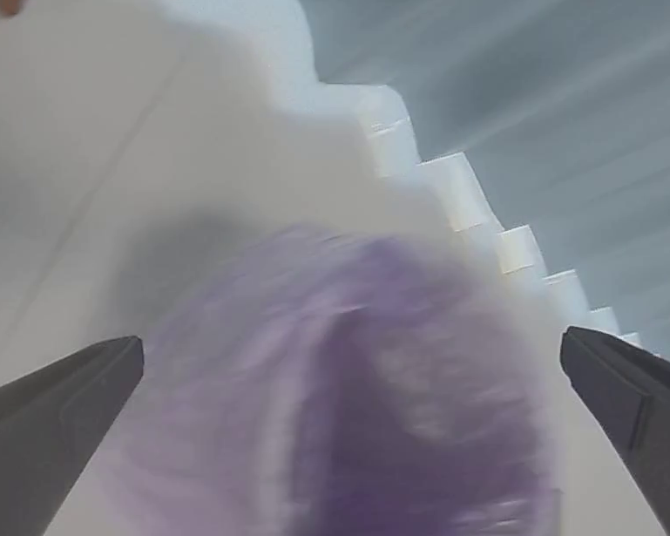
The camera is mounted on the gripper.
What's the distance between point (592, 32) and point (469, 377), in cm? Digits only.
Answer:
43.1
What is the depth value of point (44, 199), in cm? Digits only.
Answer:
33.1
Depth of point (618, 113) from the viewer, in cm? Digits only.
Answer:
55.3
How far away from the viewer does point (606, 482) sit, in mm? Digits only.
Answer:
882
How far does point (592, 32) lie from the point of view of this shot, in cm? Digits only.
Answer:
43.6
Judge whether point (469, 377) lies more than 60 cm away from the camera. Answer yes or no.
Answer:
no
